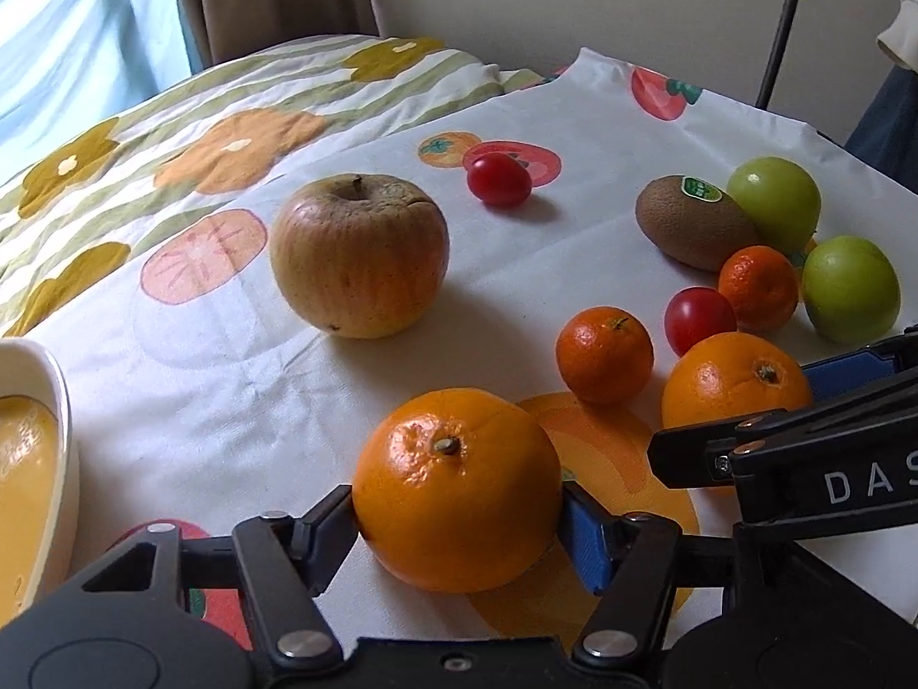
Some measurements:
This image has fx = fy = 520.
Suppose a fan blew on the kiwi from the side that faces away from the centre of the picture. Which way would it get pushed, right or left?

Left

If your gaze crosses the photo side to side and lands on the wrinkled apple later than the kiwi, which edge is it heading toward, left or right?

Left

